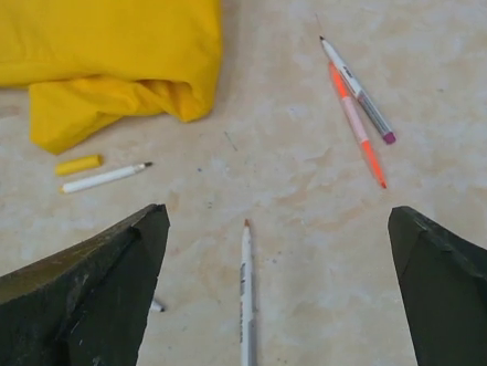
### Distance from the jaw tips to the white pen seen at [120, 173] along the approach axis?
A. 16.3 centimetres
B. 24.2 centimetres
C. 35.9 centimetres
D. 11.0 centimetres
A.

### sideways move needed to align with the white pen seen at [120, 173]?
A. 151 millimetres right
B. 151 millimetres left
B.

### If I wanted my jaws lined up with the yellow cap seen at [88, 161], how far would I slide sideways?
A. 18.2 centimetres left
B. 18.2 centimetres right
A.

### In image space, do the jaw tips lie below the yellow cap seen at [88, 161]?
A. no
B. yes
B.

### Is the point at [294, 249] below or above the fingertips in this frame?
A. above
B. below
B.

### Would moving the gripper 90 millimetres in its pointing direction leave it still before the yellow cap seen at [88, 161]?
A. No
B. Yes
B.

